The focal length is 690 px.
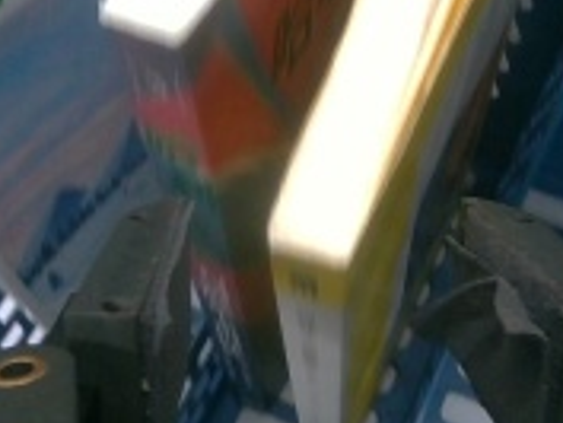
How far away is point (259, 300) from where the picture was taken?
0.695ft

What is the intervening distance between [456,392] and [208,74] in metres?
0.247

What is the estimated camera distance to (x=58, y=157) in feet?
0.745

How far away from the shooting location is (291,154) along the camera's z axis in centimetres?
17.7

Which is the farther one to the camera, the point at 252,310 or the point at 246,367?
the point at 246,367

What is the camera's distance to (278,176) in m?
0.175

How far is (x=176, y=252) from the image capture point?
89mm

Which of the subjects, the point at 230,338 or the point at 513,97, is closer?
the point at 230,338

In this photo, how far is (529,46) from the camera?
0.983ft

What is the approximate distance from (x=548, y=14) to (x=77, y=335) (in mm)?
264

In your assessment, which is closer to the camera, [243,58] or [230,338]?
[243,58]

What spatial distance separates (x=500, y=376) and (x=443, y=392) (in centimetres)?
24.6

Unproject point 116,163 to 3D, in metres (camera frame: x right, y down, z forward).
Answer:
(-0.062, -0.018, 0.255)

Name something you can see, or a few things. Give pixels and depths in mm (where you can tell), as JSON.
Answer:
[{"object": "yellow book", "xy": [380, 173]}, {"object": "colourful book", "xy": [252, 93], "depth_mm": 140}]

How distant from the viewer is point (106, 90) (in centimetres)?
23.1

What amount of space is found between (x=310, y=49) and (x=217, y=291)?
0.073 metres

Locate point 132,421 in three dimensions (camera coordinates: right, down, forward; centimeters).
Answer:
(-1.6, 2.3, 7.4)

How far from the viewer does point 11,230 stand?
0.226 m
